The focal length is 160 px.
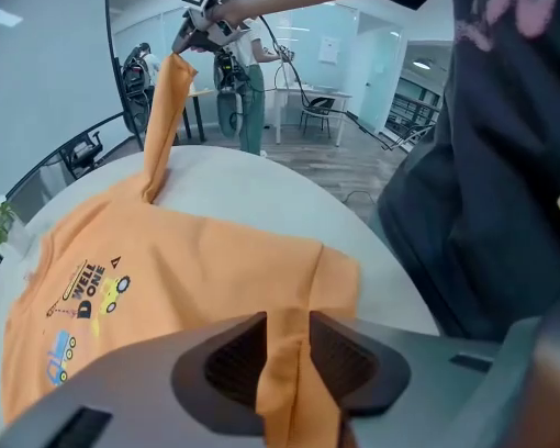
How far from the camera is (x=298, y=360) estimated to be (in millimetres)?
92

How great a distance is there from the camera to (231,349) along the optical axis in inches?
2.63

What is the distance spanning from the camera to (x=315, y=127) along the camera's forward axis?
2.759m

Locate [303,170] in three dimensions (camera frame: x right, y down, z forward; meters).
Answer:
(0.251, -0.573, 1.720)

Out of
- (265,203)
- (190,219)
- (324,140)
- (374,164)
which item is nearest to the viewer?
(190,219)

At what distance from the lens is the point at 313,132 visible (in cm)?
257.9

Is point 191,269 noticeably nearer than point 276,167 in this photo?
Yes

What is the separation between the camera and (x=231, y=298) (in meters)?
0.121

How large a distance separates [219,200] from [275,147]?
84.15 inches

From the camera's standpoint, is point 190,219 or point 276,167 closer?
point 190,219

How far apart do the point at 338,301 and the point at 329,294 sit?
1.2 centimetres

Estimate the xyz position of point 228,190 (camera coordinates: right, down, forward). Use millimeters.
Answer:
(-75, -49, 235)

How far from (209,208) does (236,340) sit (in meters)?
0.175

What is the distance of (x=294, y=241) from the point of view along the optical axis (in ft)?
0.461

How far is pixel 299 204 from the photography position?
0.211 m

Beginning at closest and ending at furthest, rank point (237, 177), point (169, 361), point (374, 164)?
point (169, 361) < point (237, 177) < point (374, 164)

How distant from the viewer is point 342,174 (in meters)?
1.706

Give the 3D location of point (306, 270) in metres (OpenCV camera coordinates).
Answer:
(0.021, 0.037, 0.127)

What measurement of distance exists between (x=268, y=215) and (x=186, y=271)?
10.9 cm

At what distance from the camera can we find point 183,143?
7.484 ft

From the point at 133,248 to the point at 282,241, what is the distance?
16.8 centimetres

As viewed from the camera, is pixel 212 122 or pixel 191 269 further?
pixel 212 122

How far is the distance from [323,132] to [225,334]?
10.237 ft
